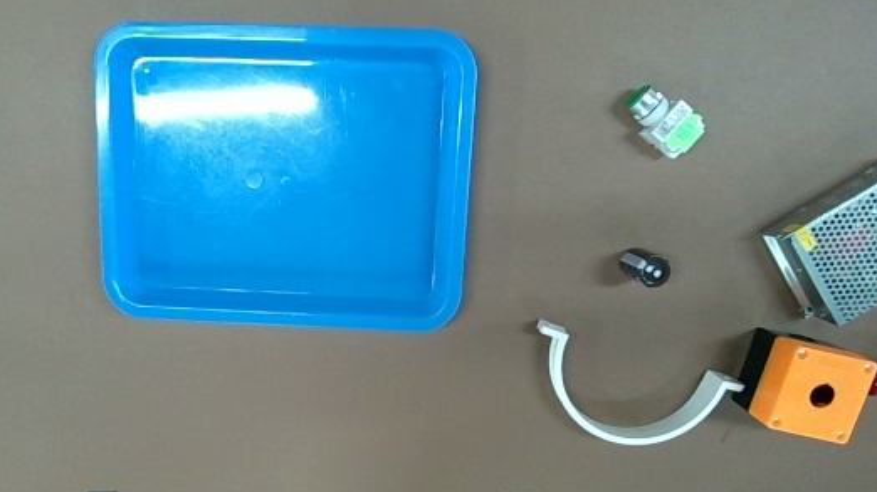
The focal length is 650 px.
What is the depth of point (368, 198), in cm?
60.2
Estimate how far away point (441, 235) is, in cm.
59.5
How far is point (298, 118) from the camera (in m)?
0.590
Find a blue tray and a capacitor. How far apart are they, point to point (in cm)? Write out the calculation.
Blue tray: pixel (286, 163), depth ≈ 59.9 cm
Capacitor: pixel (640, 264), depth ≈ 56.4 cm
Difference across the image ≈ 32.5 cm
Depth difference = 59.9 - 56.4 = 3.5 cm
Total distance = √(difference across the image² + depth difference²) = √(32.5² + 3.5²) = 32.7 cm
